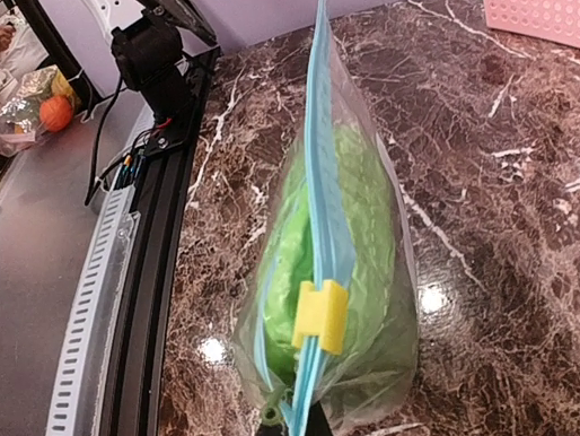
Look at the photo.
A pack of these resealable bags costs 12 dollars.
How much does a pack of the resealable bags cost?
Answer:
12 dollars
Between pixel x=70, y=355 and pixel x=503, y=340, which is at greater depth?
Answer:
Pixel x=70, y=355
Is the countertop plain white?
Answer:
No, it is a dark brown marbled surface with pale veins.
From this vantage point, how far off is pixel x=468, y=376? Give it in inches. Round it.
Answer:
8 in
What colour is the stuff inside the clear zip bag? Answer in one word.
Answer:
Green
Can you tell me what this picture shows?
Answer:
A clear zip bag with a blue seal holds something green on a brown marbled surface, with a black robotic device and a white slotted strip to the left and part of a pink container at the top right.
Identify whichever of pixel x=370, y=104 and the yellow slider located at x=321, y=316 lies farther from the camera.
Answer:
Pixel x=370, y=104
